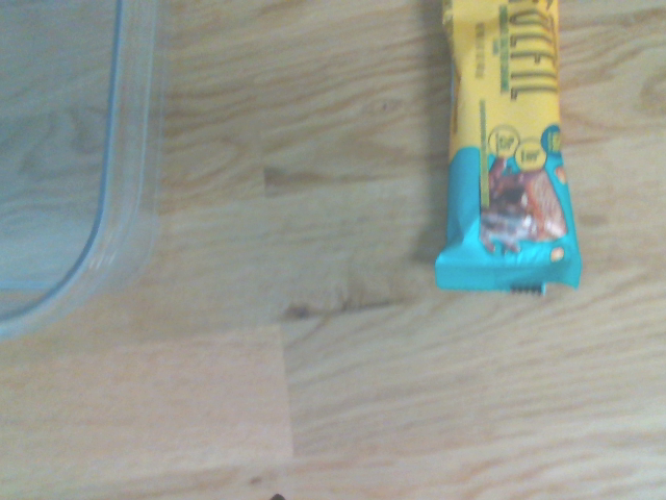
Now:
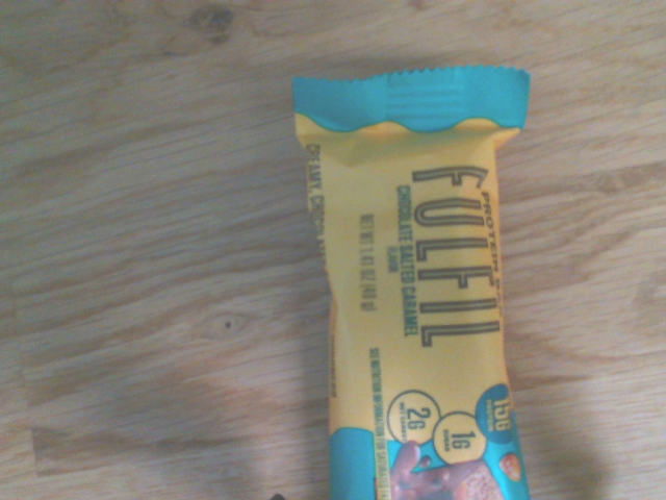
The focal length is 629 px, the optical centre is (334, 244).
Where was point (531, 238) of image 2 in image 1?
[577, 53]
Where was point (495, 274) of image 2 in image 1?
[555, 63]
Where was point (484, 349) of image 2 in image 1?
[547, 102]
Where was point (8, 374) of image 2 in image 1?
[250, 134]
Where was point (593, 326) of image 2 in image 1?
[614, 107]
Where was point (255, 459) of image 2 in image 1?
[400, 186]
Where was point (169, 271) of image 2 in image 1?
[348, 74]
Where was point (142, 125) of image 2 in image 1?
out of view
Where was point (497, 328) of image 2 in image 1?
[556, 91]
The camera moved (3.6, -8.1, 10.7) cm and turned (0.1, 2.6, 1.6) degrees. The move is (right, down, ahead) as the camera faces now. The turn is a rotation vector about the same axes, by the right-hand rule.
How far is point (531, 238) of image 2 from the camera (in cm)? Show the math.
Match in image 1: (577, 53)
Lens distortion: small
Corrected for the turn = (577, 53) rotated by (-0.1, -2.6, -1.6) degrees = (539, 51)
Disparity in y = 51 - 238 = -187 px
Pixels from centre = 51 - 244 = -193 px
Depth = (focal length * move down - pixels from centre * move ahead) / disparity = (629 * (-8.1) - (-193) * 10.7) / (-187) = (-5094.9 - (-2065.1)) / (-187) = -3029.8 / (-187) = 16.2 cm
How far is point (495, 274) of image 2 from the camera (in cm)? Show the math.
Match in image 1: (555, 63)
Lens distortion: small
Corrected for the turn = (555, 63) rotated by (-0.1, -2.6, -1.6) degrees = (518, 61)
Disparity in y = 61 - 274 = -213 px
Pixels from centre = 61 - 244 = -183 px
Depth = (focal length * move down - pixels from centre * move ahead) / disparity = (629 * (-8.1) - (-183) * 10.7) / (-213) = (-5094.9 - (-1958.1)) / (-213) = -3136.8 / (-213) = 14.7 cm
